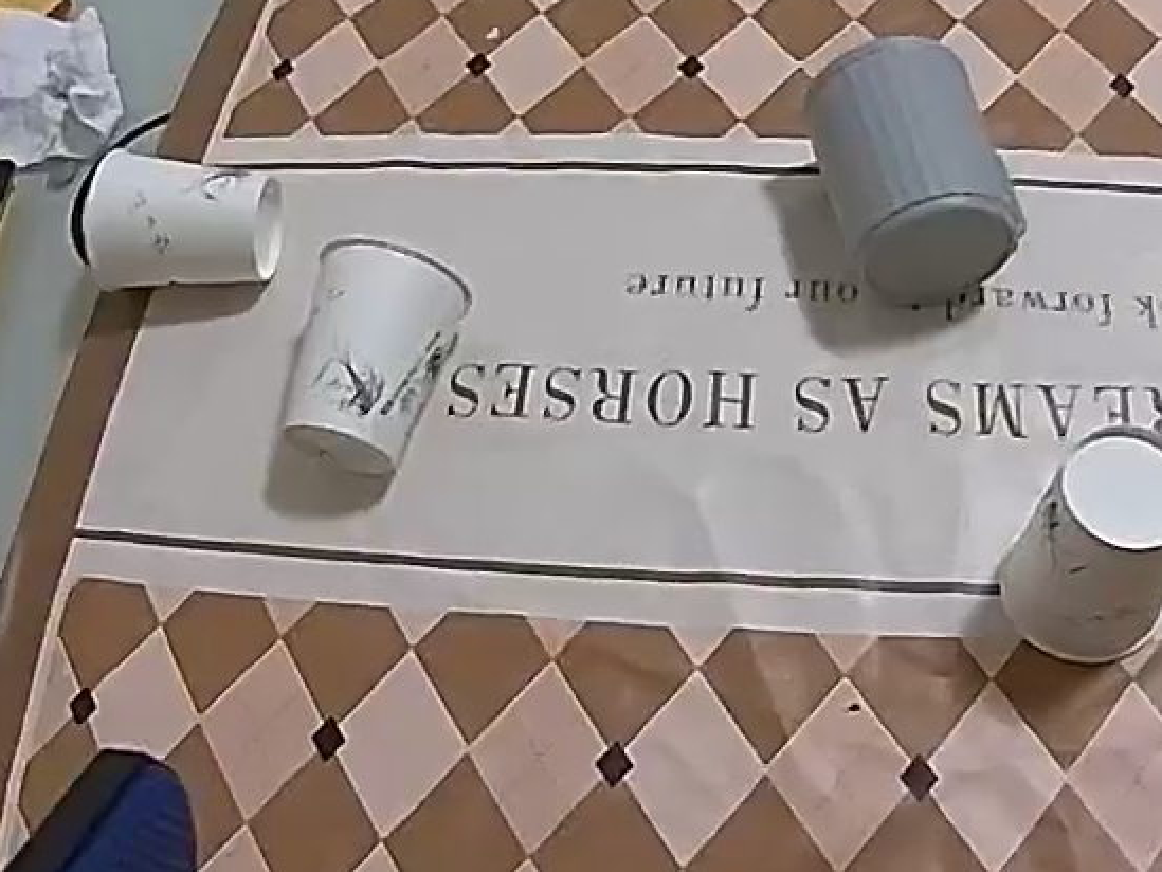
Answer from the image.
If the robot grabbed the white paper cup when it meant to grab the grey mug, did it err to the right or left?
right

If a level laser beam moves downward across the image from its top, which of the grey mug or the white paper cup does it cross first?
the grey mug

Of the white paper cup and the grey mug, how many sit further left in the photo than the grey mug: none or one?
none

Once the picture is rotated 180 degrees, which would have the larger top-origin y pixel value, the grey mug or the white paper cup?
the grey mug

